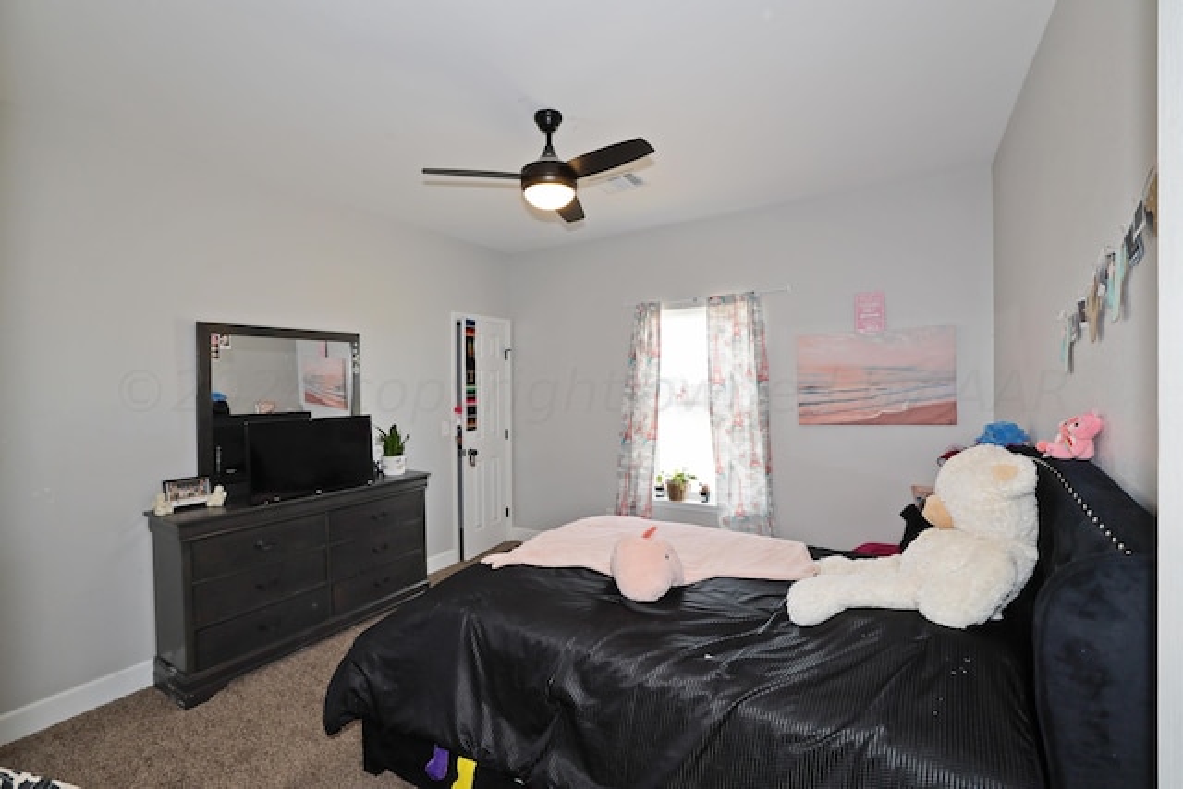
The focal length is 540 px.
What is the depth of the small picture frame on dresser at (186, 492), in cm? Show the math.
Endpoints: (162, 492), (211, 487)
Real size ≈ 26.0 cm
Size in the image = √((211 − 162)² + (492 − 487)²) = 49 px
Depth = focal length × real size / size in the image = 540 × 26.0 / 49 = 286.5 cm
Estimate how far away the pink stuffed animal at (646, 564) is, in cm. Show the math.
Endpoints: (628, 536), (658, 600)
Real size ≈ 26.5 cm
Size in the image = √((658 − 628)² + (600 − 536)²) = 71 px
Depth = focal length × real size / size in the image = 540 × 26.5 / 71 = 201.5 cm
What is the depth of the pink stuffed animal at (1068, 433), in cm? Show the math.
Endpoints: (1036, 443), (1096, 442)
Real size ≈ 17.2 cm
Size in the image = √((1096 − 1036)² + (443 − 442)²) = 60 px
Depth = focal length × real size / size in the image = 540 × 17.2 / 60 = 154.8 cm
